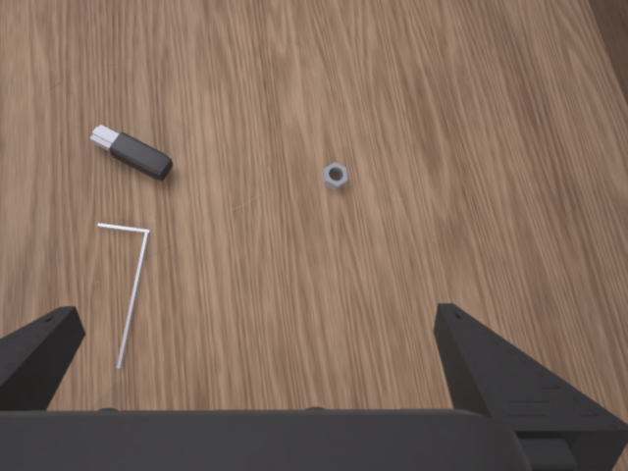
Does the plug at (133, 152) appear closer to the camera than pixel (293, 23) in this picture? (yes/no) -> Yes
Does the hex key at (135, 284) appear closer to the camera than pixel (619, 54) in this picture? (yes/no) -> Yes
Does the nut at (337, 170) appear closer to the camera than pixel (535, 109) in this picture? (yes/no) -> Yes
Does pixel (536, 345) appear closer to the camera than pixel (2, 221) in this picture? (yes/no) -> No
